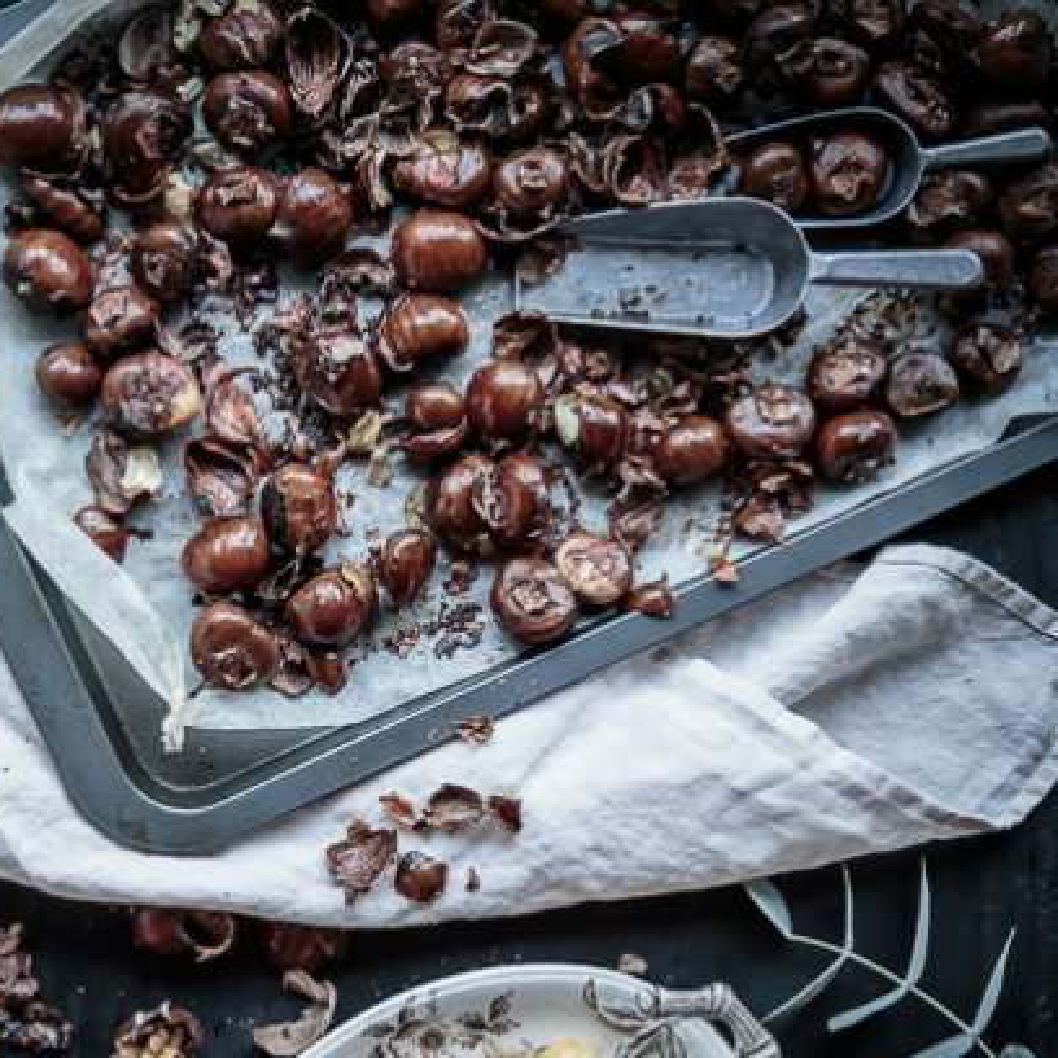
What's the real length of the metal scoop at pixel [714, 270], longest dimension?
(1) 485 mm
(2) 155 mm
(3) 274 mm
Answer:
(2)
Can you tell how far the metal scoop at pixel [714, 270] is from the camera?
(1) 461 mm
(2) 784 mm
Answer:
(2)
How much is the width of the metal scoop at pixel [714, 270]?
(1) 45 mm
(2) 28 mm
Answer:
(1)
